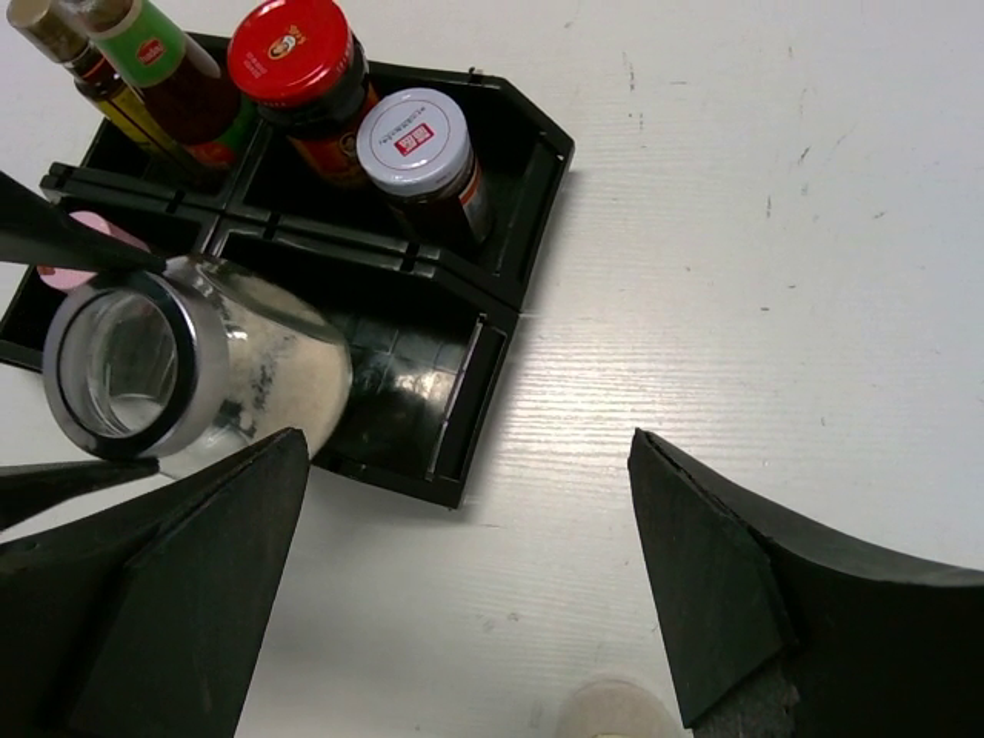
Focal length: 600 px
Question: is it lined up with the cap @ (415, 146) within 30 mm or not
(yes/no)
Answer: No.

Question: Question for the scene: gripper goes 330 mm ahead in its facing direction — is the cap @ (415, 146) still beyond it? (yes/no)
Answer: No.

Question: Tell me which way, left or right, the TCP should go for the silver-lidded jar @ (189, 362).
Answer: Left.

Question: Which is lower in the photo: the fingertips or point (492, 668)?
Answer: Point (492, 668).

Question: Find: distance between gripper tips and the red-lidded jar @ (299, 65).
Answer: About 246 mm.

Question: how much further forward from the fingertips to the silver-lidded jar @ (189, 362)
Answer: About 51 mm.

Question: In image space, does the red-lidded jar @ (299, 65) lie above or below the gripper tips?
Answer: Above.

